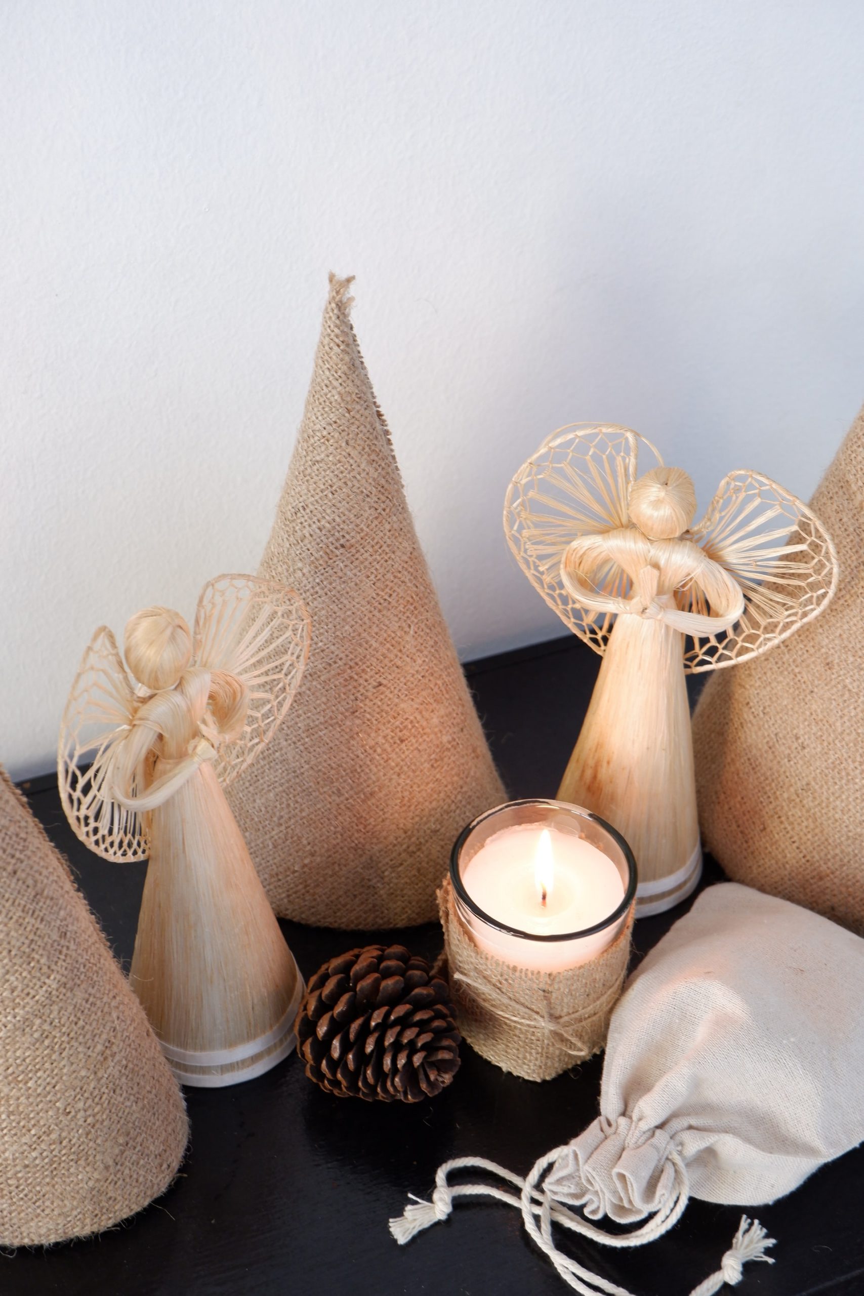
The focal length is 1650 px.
the pine cone seen at (378, 1026) to the straw angel figurine seen at (191, 817) dist:
9 cm
gripper opening for the pine cone seen at (378, 1026):
5 cm
the straw angel figurine seen at (191, 817) longest dimension:
14 cm
width (the glass votive holder seen at (538, 933)):
6 cm
